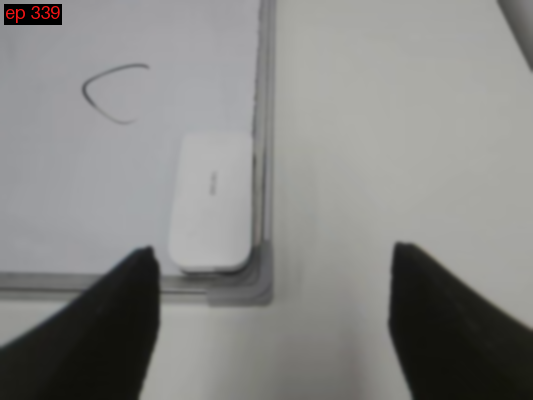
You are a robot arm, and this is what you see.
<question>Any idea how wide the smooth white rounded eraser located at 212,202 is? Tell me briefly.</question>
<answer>roughly 66mm</answer>
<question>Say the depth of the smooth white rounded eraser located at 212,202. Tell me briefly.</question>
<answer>Looks like 393mm.</answer>
